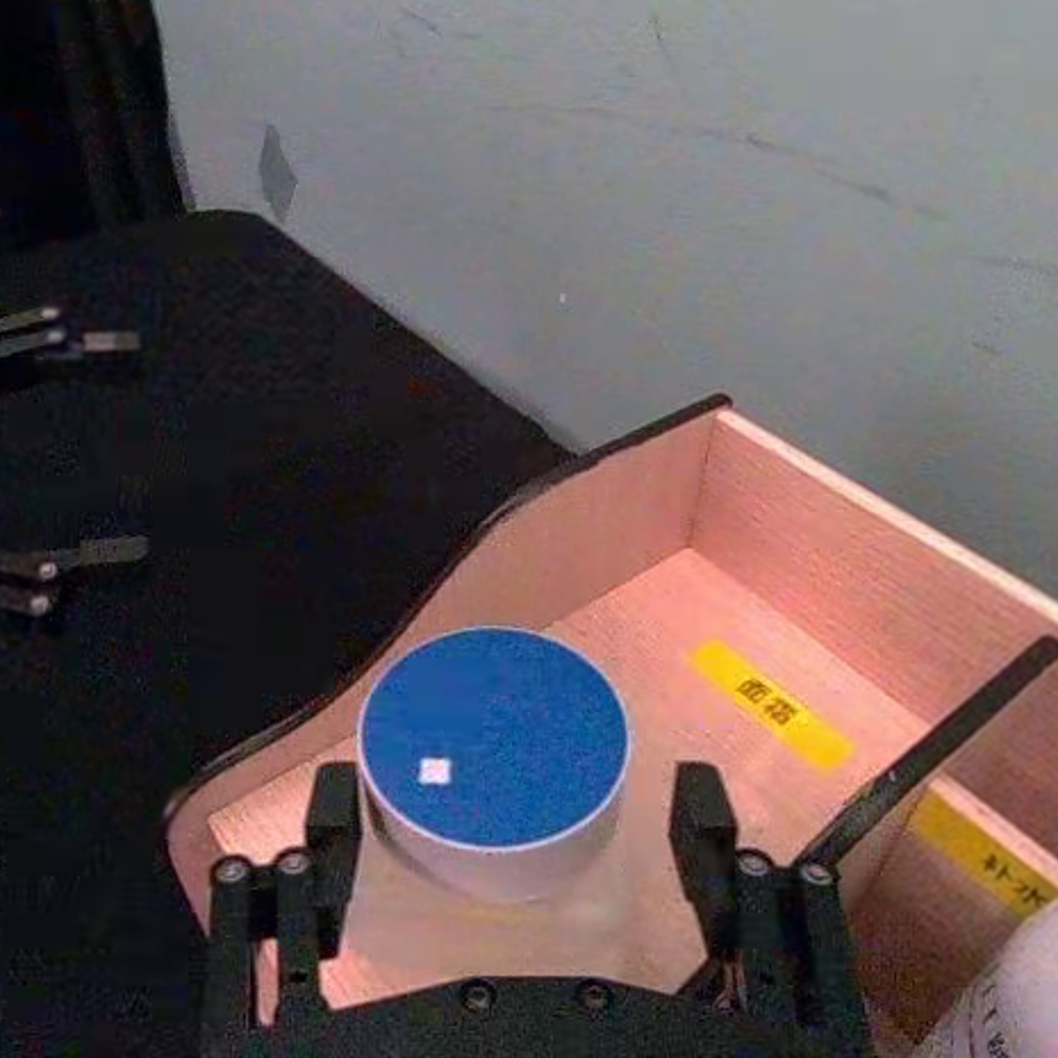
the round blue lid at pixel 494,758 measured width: 2 in
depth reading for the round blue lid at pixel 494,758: 6 in
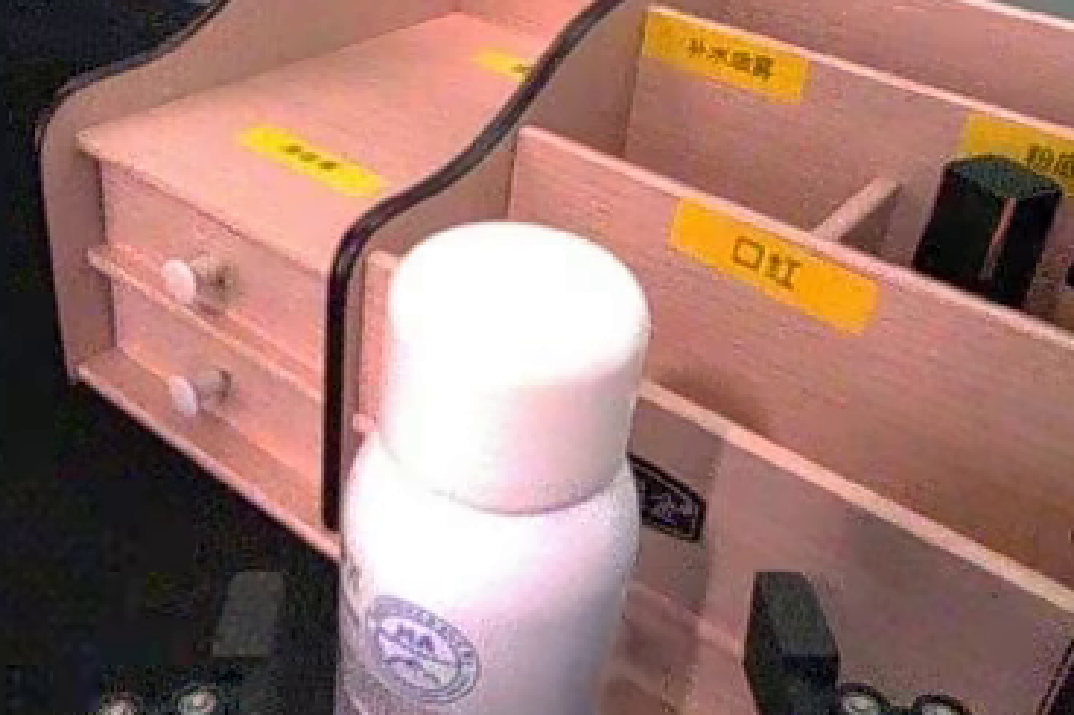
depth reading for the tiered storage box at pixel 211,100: 14 in
